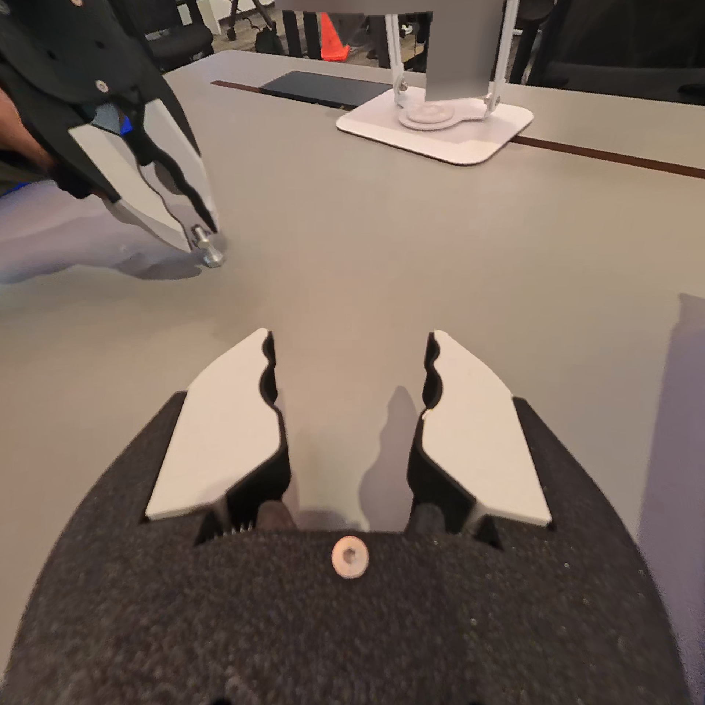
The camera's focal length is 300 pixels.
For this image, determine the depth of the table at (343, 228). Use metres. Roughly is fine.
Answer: around 0.29m
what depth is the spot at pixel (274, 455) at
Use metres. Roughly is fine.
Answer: around 0.07m
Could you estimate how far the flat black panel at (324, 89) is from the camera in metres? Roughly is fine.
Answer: around 0.50m
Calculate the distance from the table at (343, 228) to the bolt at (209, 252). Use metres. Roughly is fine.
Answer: around 0.13m
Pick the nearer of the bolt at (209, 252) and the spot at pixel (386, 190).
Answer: the bolt at (209, 252)
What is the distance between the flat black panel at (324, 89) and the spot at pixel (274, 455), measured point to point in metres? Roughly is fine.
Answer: around 0.64m
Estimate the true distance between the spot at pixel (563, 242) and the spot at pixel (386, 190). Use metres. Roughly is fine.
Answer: around 0.18m
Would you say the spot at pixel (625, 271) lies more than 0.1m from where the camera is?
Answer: yes
